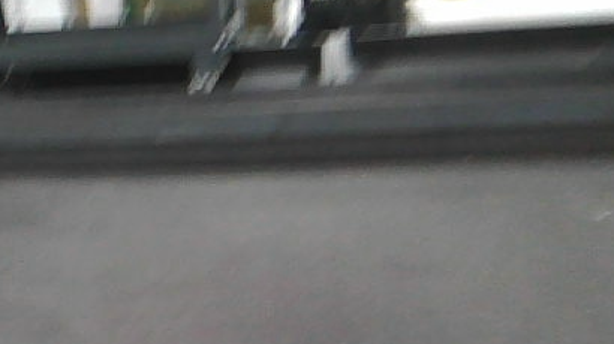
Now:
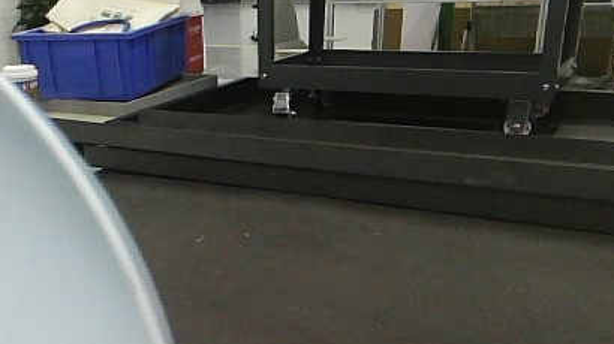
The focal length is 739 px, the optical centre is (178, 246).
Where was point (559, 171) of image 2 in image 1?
[235, 118]
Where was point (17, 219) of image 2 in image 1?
out of view
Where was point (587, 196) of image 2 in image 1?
[262, 137]
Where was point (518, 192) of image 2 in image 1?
[206, 142]
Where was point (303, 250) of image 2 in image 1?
[17, 231]
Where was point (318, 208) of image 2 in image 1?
[27, 187]
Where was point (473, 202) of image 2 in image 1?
[170, 158]
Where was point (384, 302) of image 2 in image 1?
[103, 266]
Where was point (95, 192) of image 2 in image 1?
moved
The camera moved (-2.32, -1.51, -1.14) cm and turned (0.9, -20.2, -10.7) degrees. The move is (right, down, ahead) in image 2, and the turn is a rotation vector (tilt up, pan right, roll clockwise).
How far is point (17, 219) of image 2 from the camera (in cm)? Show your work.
In image 1: out of view, so can't triangulate
Estimated depth: about 15.3 cm
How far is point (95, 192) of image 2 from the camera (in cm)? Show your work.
In image 1: it moved, so can't triangulate
Estimated depth: about 13.3 cm
